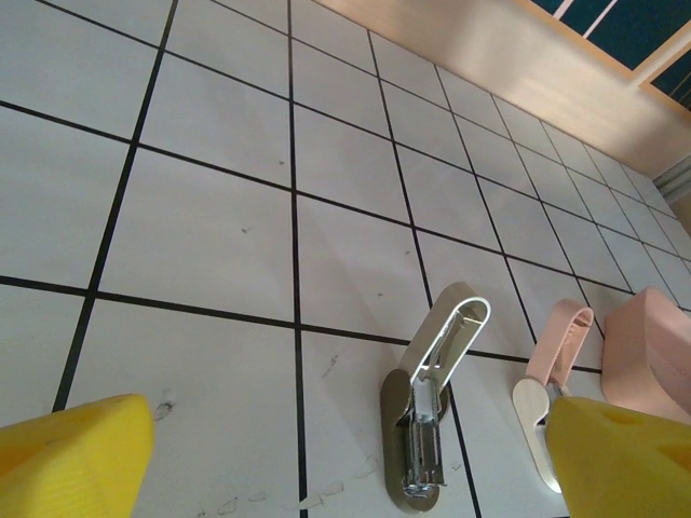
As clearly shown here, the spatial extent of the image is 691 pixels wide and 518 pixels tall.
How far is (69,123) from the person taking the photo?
231 mm

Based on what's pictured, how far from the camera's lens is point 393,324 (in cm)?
26.6

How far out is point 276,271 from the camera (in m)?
0.245

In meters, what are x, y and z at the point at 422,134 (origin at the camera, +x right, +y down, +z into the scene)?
(0.079, -0.126, 0.424)

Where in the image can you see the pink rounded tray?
(648, 345)

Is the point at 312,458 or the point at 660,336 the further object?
the point at 660,336

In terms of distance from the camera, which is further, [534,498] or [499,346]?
[499,346]

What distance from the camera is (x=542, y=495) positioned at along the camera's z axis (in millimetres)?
250

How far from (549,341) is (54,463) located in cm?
26.8

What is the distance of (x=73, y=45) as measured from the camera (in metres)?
0.262

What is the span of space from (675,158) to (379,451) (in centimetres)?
81.3

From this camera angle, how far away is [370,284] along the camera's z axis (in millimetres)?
276

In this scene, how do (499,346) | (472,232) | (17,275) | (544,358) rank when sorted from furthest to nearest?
(472,232) → (499,346) → (544,358) → (17,275)

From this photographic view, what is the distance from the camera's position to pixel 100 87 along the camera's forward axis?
0.836 ft

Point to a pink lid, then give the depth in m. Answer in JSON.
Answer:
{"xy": [553, 367], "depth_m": 0.274}

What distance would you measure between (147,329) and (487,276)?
256 mm

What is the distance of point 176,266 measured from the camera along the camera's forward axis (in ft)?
0.709

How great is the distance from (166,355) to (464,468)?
16.9 centimetres

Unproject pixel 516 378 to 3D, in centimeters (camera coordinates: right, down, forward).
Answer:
(12.0, 8.1, 29.5)
